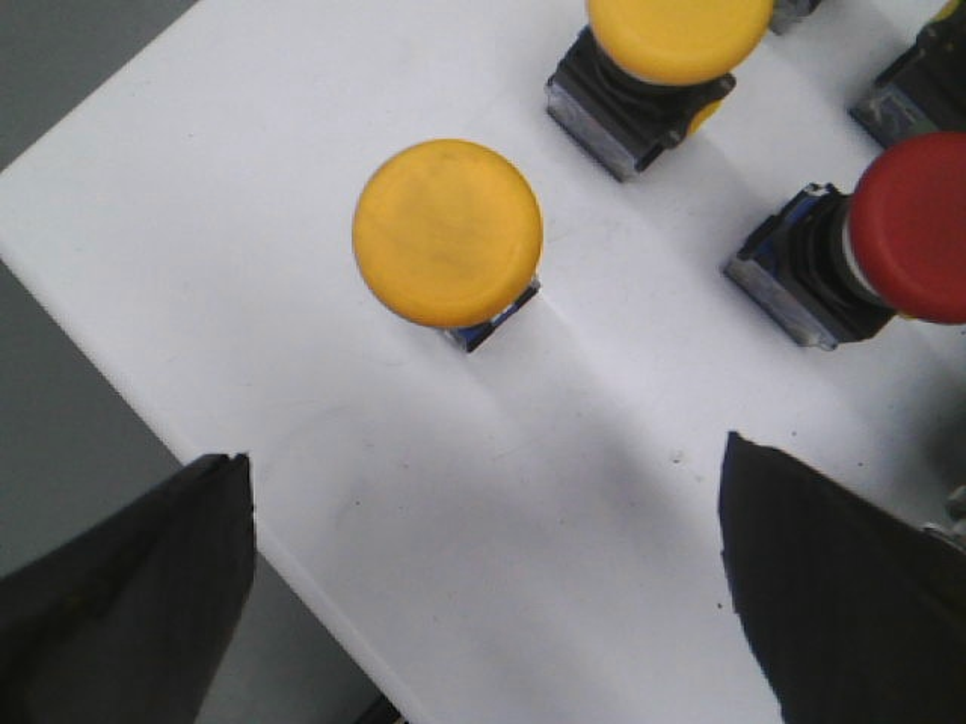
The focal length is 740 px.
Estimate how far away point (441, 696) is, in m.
0.207
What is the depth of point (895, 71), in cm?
19.8
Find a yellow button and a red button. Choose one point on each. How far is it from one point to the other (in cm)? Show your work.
Yellow button: at (447, 227), depth ≈ 14.4 cm
Red button: at (907, 211), depth ≈ 14.4 cm
Offset in the image plane ≈ 8.9 cm
Depth offset = 14.4 - 14.4 = 0.0 cm
Distance = sqrt(offset in the image plane^2 + depth offset^2) = sqrt(8.9^2 + 0.0^2) = 8.9 cm
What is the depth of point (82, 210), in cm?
21.9
